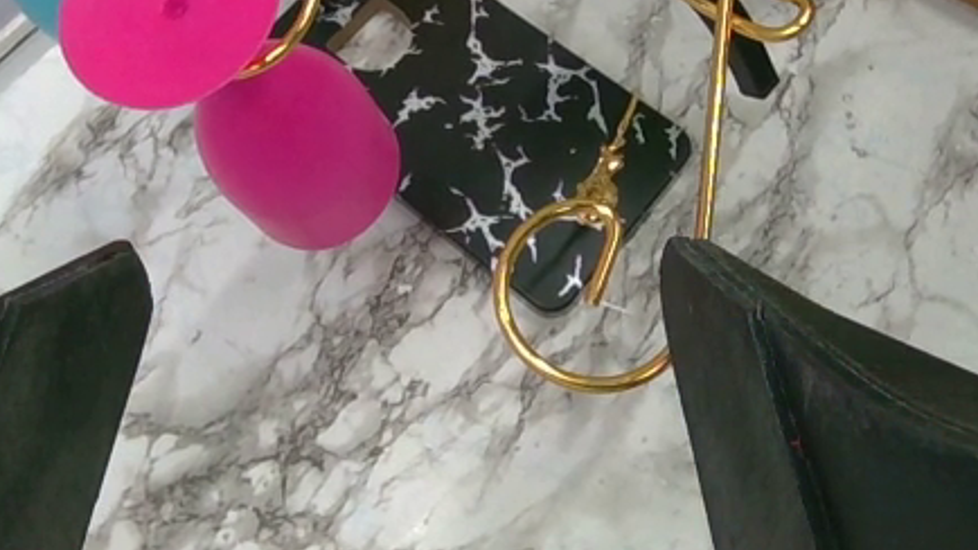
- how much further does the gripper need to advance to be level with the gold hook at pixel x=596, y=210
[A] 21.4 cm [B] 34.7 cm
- A
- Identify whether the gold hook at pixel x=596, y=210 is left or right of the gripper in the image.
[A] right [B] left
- A
